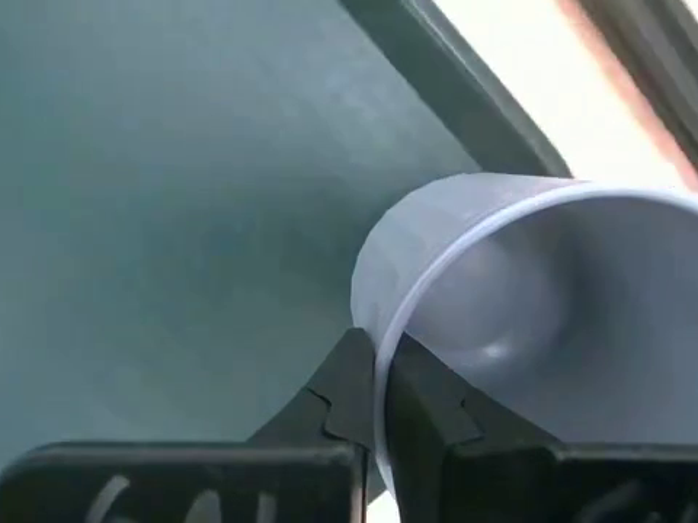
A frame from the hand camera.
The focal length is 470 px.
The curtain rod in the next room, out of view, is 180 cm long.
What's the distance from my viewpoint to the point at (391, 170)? The estimated depth of the point at (391, 170) from the camera is 0.204 m.
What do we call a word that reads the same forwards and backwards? A word that reads the same both ways is called a palindrome.
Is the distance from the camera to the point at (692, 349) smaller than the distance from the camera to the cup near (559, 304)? yep
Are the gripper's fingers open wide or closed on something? Closed on something
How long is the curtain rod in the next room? The curtain rod is 180 cm long.
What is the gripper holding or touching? The rim of a cup
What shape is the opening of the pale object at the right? Round
